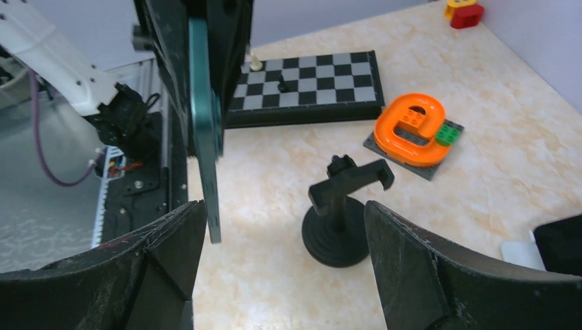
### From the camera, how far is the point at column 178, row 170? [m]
0.574

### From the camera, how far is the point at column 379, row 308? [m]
0.394

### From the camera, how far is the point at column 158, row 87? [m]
0.703

